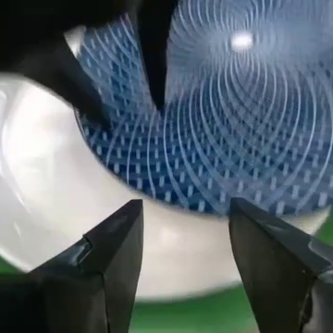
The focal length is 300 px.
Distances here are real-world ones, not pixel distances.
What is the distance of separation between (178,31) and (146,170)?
0.103 m

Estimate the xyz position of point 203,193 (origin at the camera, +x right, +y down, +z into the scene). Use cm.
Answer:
(1.8, 1.4, 14.9)

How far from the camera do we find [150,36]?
0.442ft

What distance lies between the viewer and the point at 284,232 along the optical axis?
0.253ft

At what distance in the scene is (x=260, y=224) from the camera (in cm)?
8.2

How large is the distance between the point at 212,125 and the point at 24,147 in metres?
0.119

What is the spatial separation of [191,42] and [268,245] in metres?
0.158

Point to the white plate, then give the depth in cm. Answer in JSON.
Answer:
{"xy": [20, 176], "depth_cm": 18.6}

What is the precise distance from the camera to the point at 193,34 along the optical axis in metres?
0.199

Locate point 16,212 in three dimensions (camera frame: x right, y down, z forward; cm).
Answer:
(-8.8, 2.7, 17.2)

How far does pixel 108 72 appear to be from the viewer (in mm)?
193

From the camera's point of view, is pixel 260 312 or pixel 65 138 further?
pixel 65 138

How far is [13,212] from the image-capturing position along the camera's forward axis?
0.560ft

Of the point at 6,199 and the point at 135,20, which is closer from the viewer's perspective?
the point at 135,20

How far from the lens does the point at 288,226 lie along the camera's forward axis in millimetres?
82

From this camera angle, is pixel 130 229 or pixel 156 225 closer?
pixel 130 229

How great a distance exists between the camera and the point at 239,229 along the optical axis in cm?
9.5

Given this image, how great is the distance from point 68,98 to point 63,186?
60mm
